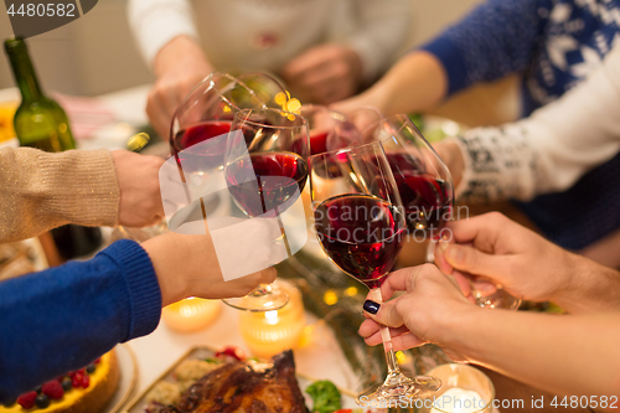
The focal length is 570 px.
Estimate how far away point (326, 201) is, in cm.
48.9
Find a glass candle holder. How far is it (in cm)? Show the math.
Position in the image: (274, 325)
Edges: (248, 347), (301, 301)
Apparent span = √((301 − 248)² + (347 − 301)²) = 70 px
True span ≈ 7.1 cm
Distance from the camera = focal length × true span ÷ apparent span = 570 × 7.1 ÷ 70 = 57.8 cm
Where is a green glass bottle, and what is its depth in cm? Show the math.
Position in the image: (46, 137)
Edges: (14, 37), (83, 256)
Apparent span = √((83 − 14)² + (256 − 37)²) = 230 px
True span ≈ 29.3 cm
Distance from the camera = focal length × true span ÷ apparent span = 570 × 29.3 ÷ 230 = 72.6 cm
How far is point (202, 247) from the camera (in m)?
0.453
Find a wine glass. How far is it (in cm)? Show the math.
Position in the image: (363, 239)
Edges: (344, 150), (401, 398)
Apparent span = √((401 − 344)² + (398 − 150)²) = 254 px
True span ≈ 21.1 cm
Distance from the camera = focal length × true span ÷ apparent span = 570 × 21.1 ÷ 254 = 47.4 cm
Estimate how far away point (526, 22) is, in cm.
89.2
